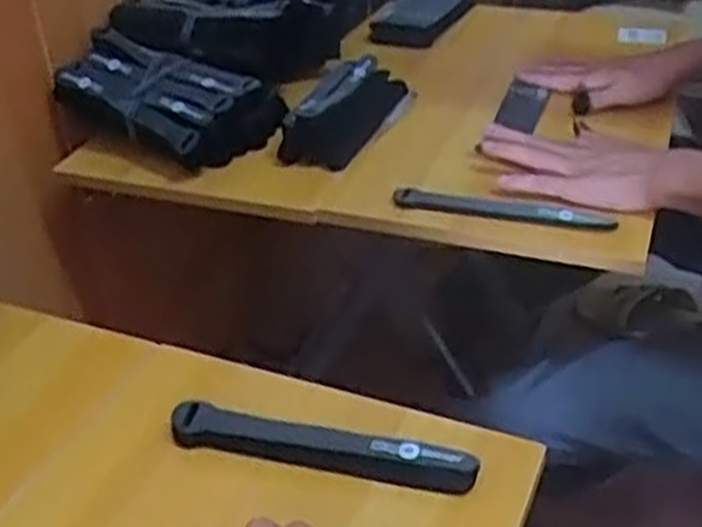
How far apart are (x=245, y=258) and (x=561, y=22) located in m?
0.55

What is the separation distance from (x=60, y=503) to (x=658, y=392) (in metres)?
0.51

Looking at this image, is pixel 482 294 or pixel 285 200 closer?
pixel 285 200

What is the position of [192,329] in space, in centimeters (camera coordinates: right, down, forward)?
(-24.4, 10.1, 139.0)

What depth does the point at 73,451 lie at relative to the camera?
63.7 centimetres

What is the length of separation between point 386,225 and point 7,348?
340mm

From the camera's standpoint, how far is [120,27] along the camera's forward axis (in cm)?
97.6

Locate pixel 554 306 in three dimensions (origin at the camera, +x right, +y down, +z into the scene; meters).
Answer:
(0.312, 0.065, 1.376)

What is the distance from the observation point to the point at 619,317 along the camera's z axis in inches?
54.89

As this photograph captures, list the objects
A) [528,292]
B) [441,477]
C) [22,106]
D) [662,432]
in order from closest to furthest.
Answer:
[441,477], [662,432], [22,106], [528,292]

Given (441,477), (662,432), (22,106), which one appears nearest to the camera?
(441,477)

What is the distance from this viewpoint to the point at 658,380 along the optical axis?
31.77 inches

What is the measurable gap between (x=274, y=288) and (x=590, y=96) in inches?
22.09

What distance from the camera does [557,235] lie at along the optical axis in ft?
2.58

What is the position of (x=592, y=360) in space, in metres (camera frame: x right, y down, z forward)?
(0.218, 0.087, 0.812)

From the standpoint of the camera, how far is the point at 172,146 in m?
0.88

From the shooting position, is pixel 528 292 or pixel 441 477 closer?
pixel 441 477

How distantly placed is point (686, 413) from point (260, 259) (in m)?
0.68

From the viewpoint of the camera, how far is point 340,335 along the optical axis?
4.532ft

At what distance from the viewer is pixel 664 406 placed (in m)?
0.81

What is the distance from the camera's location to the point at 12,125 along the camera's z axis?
37.68 inches

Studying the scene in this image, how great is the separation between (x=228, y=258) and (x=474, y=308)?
386 mm

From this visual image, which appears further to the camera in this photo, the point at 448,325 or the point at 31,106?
the point at 448,325
